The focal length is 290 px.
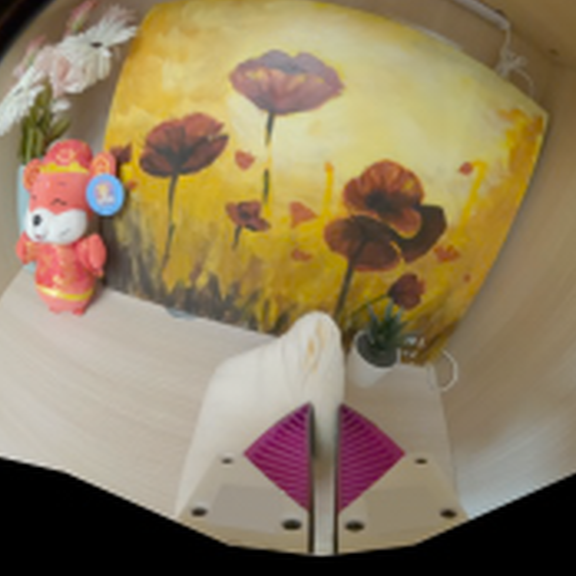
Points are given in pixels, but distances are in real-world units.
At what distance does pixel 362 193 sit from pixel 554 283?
21.7 cm

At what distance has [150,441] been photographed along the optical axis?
0.235 metres

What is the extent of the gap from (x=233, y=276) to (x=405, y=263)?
0.633 ft

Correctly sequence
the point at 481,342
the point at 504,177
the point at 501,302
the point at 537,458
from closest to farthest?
the point at 537,458 < the point at 504,177 < the point at 501,302 < the point at 481,342

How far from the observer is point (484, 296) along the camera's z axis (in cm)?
30.3

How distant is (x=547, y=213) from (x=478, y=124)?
12.2cm

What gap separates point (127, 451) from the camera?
21.9cm

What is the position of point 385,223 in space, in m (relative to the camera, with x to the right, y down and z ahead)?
(0.098, -0.066, 0.278)

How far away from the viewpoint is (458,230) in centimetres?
27.0

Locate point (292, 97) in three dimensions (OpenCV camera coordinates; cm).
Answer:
(-0.1, -17.6, 22.6)

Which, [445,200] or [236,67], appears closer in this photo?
[236,67]

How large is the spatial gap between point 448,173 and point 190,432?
0.368 metres

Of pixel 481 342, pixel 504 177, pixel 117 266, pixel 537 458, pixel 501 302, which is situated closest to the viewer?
pixel 537 458

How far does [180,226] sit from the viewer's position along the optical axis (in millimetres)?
303

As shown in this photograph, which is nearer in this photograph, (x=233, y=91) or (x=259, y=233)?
(x=233, y=91)

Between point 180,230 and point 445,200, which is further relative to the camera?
point 180,230

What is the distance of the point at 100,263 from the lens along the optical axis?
11.27 inches

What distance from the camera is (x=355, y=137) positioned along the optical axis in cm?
23.9

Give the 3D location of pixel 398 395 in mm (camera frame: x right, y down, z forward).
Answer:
(141, 140, 339)

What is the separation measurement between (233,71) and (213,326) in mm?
297

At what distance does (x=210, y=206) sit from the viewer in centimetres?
28.9

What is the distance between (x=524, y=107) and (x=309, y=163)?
9.94 inches

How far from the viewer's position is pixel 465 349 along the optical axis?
321 mm
